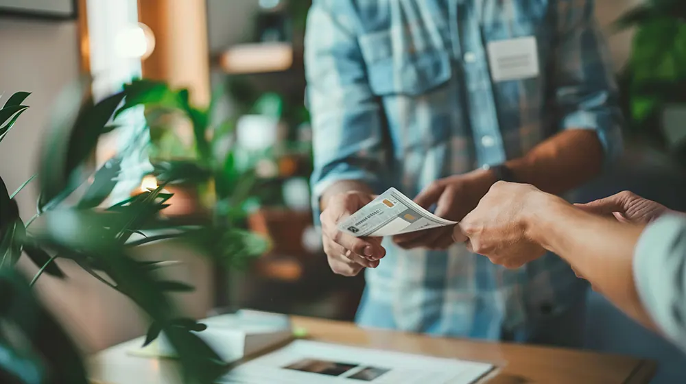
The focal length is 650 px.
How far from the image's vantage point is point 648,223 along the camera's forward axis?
2.02 feet

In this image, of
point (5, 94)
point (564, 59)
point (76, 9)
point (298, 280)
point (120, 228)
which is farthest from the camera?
point (298, 280)

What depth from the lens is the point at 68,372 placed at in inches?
20.0

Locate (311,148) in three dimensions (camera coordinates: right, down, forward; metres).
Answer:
(-0.11, -0.15, 2.22)

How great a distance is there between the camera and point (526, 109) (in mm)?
1146

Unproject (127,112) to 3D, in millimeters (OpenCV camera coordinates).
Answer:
(-368, -136, 1109)

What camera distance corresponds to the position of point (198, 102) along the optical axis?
7.50 feet

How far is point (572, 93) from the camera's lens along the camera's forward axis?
3.64 ft

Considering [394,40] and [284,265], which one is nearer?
[394,40]

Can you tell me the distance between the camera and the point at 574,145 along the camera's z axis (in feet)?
3.45

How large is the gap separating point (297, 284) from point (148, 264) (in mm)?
1683

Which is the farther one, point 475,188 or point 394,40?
point 394,40

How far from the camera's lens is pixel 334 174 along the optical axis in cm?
106

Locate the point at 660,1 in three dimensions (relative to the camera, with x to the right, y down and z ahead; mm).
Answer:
(680, -410, 1389)

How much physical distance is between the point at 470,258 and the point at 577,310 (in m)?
0.25

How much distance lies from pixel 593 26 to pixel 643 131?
37cm

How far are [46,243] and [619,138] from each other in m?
0.93

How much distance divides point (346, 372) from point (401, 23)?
2.05ft

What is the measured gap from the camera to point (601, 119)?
1.10 m

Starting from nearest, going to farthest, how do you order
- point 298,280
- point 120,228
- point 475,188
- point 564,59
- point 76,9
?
1. point 120,228
2. point 475,188
3. point 564,59
4. point 76,9
5. point 298,280

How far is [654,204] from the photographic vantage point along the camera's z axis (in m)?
0.69

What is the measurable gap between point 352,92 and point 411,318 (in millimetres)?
445

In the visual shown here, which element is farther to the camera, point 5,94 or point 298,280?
point 298,280
